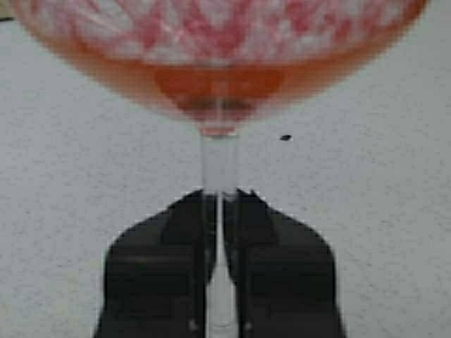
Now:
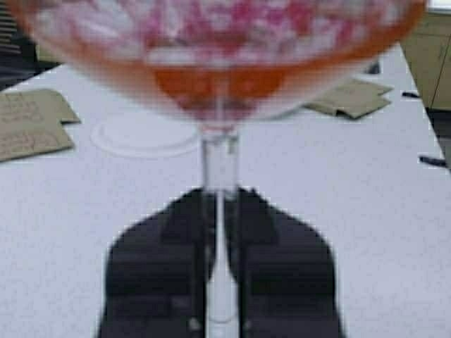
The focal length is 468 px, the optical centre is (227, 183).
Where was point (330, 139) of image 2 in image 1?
out of view
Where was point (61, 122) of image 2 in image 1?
out of view
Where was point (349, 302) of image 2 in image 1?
[426, 77]
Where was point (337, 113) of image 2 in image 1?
out of view
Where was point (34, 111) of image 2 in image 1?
out of view
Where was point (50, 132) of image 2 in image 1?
out of view
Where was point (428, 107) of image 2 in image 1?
out of view
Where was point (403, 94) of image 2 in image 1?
out of view
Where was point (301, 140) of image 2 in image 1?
out of view
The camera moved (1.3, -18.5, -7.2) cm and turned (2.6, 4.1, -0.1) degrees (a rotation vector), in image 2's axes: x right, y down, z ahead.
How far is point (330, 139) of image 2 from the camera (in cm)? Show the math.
In image 1: out of view, so can't triangulate
Estimated depth ~ 82.0 cm
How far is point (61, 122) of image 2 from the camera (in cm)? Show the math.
In image 1: out of view, so can't triangulate
Estimated depth ~ 85.5 cm
